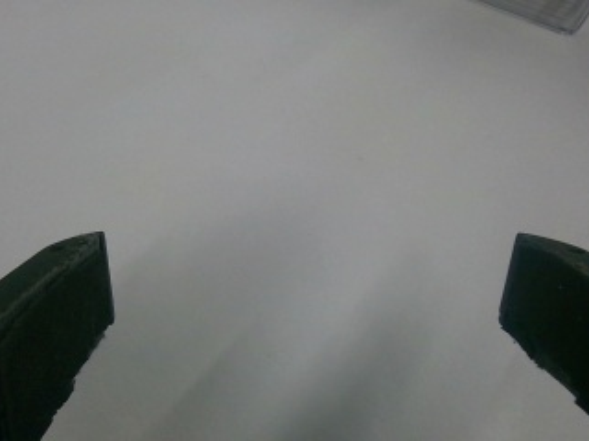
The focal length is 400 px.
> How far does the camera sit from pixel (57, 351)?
6.7 cm
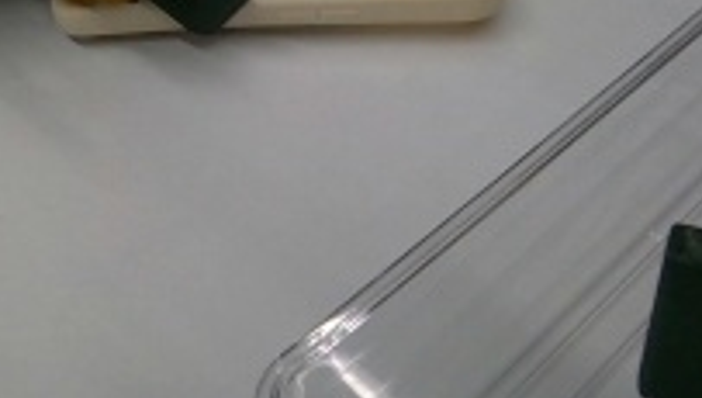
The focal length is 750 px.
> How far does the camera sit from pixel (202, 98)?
25.8 cm
